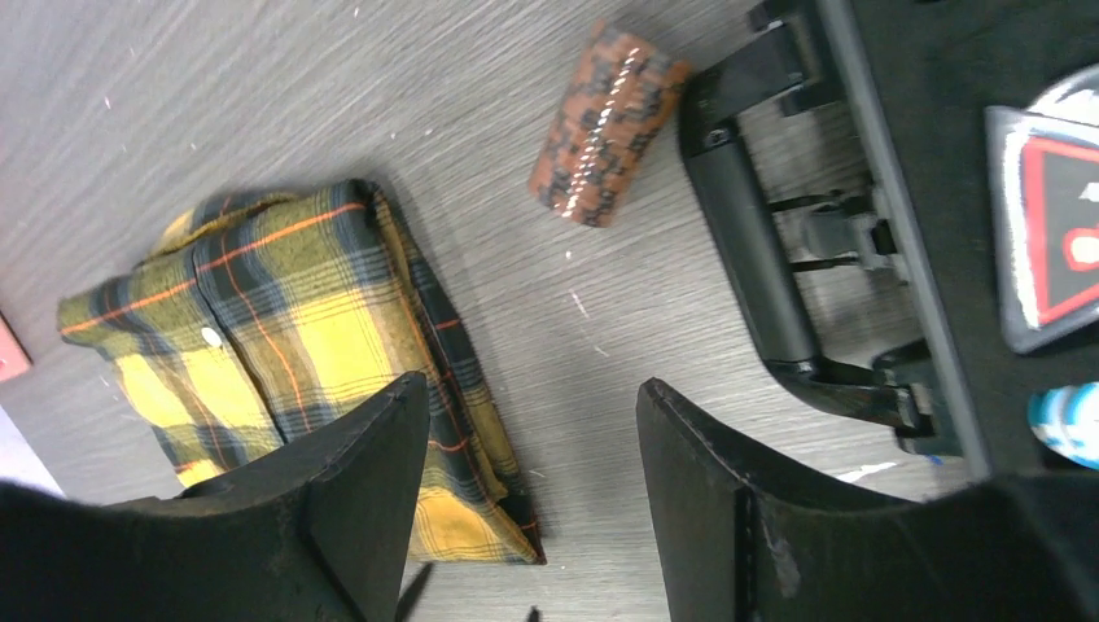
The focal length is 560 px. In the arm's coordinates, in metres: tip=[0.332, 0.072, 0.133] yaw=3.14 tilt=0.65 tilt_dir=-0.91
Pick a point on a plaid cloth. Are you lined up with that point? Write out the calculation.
Plaid cloth: pixel (280, 310)
Going straight down, the gripper lands at: (649, 266)
Gap right in the image ≈ -0.188 m
Gap up in the image ≈ -0.036 m
Image right, in the arm's axes = (cos(yaw), sin(yaw)) = (cos(3.14), sin(3.14)) = (-1.000, 0.002)
Image up, in the arm's axes = (-sin(yaw), cos(yaw)) = (-0.002, -1.000)
Move = gap right × image right + gap up × image up = -0.188 × (-1.000, 0.002) + (-0.036) × (-0.002, -1.000) = (0.188, 0.036) m
Goal = tip + move = (0.332, 0.072) + (0.188, 0.036) = (0.520, 0.108) m
Length of the move = √(0.188² + 0.036²) = 0.191 m
Lined up (within 0.02 m)? 0.191 ≥ 0.02, so no
